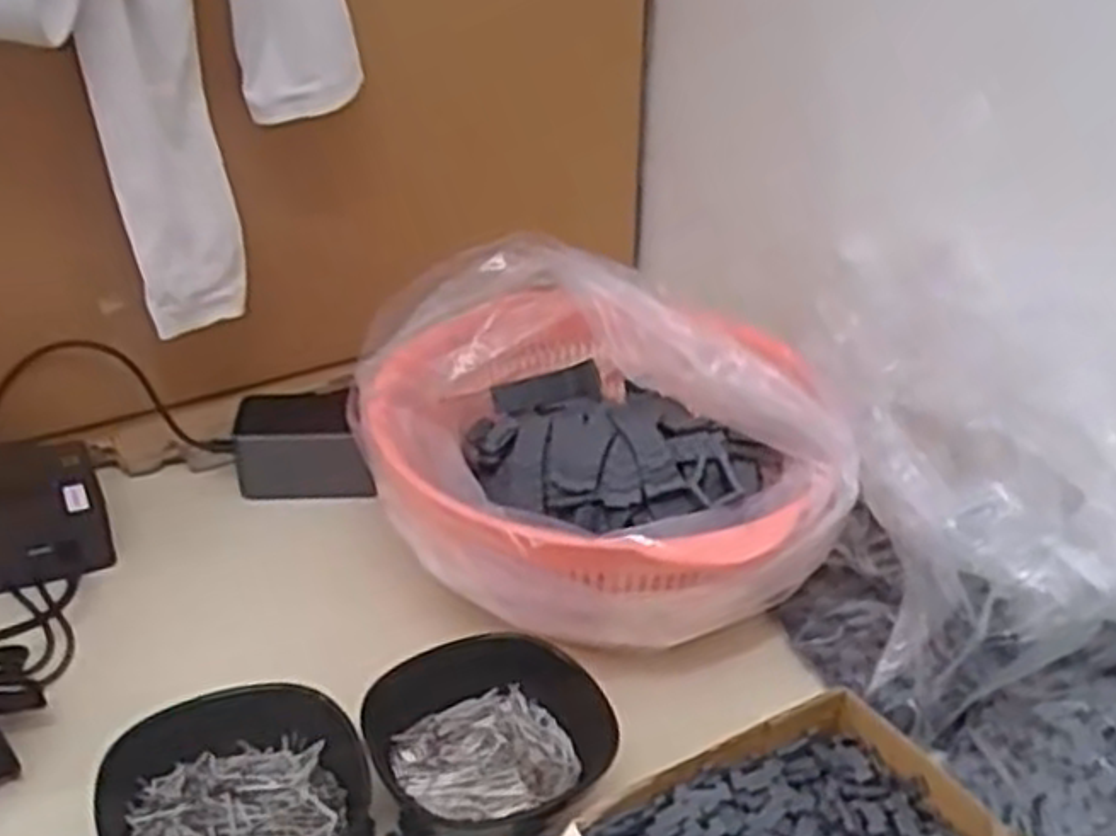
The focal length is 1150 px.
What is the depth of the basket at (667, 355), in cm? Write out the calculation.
Edge pixels: (359, 444), (851, 444)
True span ≈ 27.1 cm
Span in pixels = 851 − 359 = 492 px
Depth = focal length × true span / span in pixels = 1150 × 27.1 / 492 = 63.3 cm
